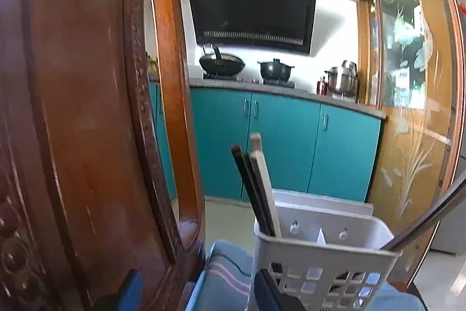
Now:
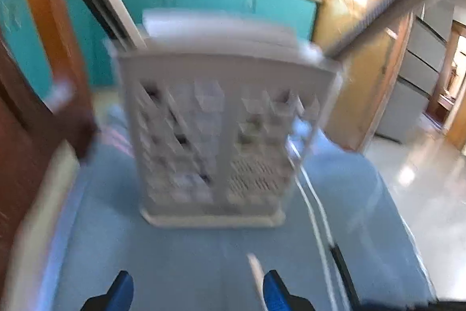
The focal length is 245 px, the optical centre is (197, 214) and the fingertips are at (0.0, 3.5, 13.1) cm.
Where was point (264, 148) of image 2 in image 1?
[339, 302]
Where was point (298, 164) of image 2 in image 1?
out of view
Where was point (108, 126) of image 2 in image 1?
[215, 256]
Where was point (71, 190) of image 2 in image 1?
[187, 306]
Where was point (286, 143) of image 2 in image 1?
[354, 301]
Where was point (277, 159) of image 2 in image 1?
[346, 309]
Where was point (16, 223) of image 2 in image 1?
out of view
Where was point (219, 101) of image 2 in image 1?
[317, 274]
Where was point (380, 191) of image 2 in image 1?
out of view
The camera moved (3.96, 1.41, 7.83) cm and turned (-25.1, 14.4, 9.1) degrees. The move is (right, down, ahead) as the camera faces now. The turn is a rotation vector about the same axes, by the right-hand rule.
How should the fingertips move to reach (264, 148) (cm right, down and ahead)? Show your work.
Match in image 1: (339, 302)
Lens distortion: too large to triangulate
Depth ≈ 14.5 cm
Right of the camera ≈ 4.2 cm
Down from the camera ≈ -4.1 cm
From the fingertips = (right, down, depth) - fingertips = (4.2, -4.1, 14.5) - (0.0, 3.5, 13.1) = (4.2, -7.6, 1.4) cm
Between the fingers? no
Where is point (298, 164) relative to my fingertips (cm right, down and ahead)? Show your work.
Match in image 1: out of view, so can't triangulate
Depth ≈ 15.6 cm
Right of the camera ≈ 7.0 cm
Down from the camera ≈ -3.4 cm
From the fingertips = (right, down, depth) - fingertips = (7.0, -3.4, 15.6) - (0.0, 3.5, 13.1) = (7.0, -6.9, 2.5) cm
Between the fingers? no
